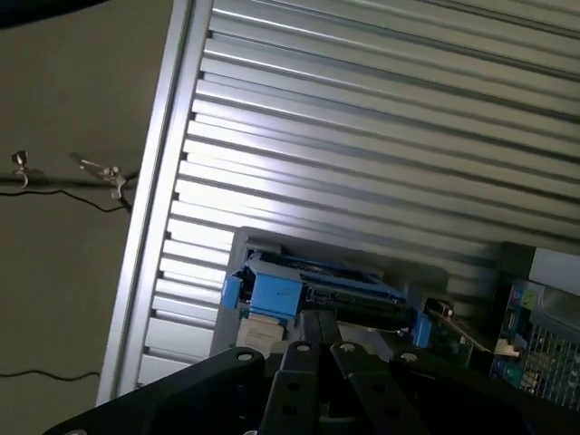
The scene depth at the disk near <313, 292> is 0.202 m.
The distance from the camera to the spot at <297, 129> comes out to 0.352 m.
The spot at <68, 161> has a depth from the camera of 1.225 m.
